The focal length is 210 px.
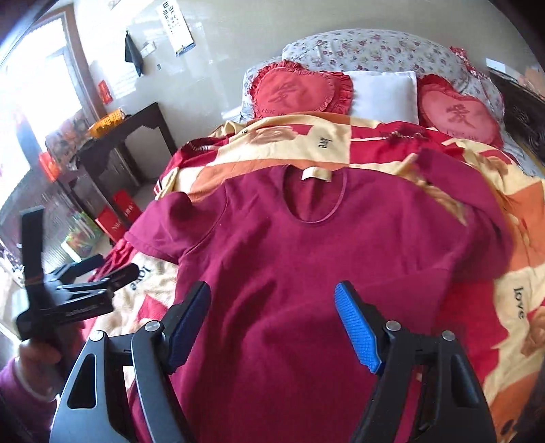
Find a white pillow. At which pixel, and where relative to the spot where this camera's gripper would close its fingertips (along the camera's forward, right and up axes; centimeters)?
[385,94], offset (42.7, 40.1, 51.8)

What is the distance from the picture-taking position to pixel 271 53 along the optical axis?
0.903 m

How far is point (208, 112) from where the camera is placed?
4.418 ft

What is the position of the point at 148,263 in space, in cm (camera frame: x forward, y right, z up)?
(33.4, -23.0, -6.4)

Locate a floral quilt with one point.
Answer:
(375,48)

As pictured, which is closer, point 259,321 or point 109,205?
point 259,321

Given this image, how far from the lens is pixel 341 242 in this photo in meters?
0.261

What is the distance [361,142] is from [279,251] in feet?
1.022

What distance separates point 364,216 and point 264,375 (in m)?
0.231

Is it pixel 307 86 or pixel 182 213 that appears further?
pixel 307 86

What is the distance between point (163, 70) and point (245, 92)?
3.029ft

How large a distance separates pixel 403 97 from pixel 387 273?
71.4cm

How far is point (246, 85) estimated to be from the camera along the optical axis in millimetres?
831

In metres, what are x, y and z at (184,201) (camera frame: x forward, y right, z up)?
(0.361, -0.162, 0.050)

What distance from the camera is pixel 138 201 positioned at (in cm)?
185.2

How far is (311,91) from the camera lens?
63.6 centimetres

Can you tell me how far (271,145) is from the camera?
0.420m

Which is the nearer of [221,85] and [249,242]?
[249,242]

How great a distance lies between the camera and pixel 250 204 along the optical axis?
34.4 cm
